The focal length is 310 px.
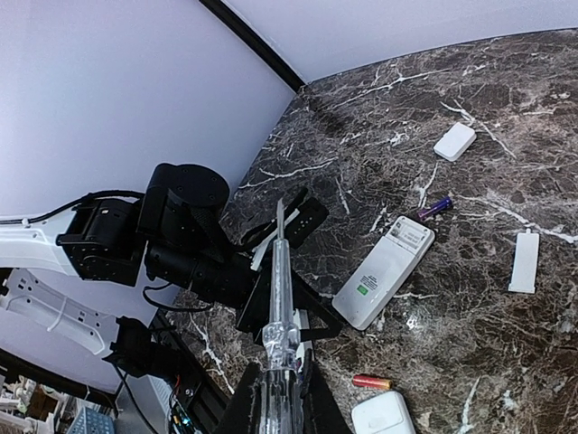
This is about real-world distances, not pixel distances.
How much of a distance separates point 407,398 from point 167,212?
27.8 centimetres

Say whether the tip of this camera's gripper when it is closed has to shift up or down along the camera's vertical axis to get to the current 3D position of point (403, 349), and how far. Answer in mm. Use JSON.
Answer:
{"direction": "down", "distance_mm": 81}

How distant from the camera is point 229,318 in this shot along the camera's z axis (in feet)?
1.63

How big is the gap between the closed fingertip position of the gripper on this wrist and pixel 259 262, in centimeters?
20.6

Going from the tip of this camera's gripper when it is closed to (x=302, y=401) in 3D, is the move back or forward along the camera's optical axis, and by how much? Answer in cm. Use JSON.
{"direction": "back", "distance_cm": 2.5}

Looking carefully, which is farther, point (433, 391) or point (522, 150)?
point (522, 150)

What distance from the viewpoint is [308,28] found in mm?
654

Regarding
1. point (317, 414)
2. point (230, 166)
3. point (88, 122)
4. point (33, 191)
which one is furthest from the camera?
point (230, 166)

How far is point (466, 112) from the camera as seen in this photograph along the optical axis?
0.37 metres

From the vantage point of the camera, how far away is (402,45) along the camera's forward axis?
561 millimetres

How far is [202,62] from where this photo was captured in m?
0.71

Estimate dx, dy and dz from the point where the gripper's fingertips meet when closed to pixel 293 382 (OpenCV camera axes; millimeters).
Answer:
(3, -6, -16)

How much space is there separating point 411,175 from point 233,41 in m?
0.64

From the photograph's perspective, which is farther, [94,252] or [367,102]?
[367,102]

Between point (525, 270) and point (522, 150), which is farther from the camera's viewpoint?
point (522, 150)

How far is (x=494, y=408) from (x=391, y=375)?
0.11 m

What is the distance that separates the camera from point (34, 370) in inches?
19.59

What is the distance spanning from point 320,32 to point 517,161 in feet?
1.82

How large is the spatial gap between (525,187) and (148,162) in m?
0.70

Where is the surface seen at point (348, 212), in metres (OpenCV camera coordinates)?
(0.097, -0.007, 0.436)

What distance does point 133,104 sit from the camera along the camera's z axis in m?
0.62

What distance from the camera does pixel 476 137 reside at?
337 mm

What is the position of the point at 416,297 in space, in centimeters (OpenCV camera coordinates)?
(14.3, 8.3, 29.8)

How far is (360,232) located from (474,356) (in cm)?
21.9

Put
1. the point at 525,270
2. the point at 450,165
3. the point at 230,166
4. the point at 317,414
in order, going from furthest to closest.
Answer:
1. the point at 230,166
2. the point at 450,165
3. the point at 525,270
4. the point at 317,414

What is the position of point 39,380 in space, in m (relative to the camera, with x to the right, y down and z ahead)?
(-0.564, 0.379, 0.500)

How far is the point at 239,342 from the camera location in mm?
445
